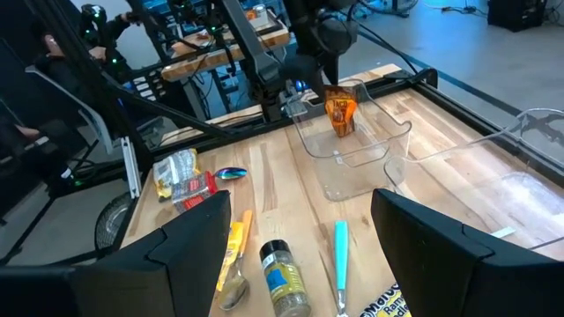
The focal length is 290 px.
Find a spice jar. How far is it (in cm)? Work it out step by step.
Position in the image: (288, 295)
Edge pixels: (268, 284), (299, 275)
Apparent size = √((299 − 268)² + (284 − 275)²) = 32 px
Actual size ≈ 4.1 cm
Distance from the camera = focal length × actual size ÷ apparent size = 290 × 4.1 ÷ 32 = 37.2 cm
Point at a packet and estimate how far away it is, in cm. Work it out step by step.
Position in the image: (341, 102)
Edge pixels: (326, 111), (353, 111)
Apparent size = 353 − 326 = 27 px
Actual size ≈ 5.9 cm
Distance from the camera = focal length × actual size ÷ apparent size = 290 × 5.9 ÷ 27 = 63.4 cm
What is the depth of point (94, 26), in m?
1.601
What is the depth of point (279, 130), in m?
0.749
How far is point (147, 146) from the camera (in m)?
0.746
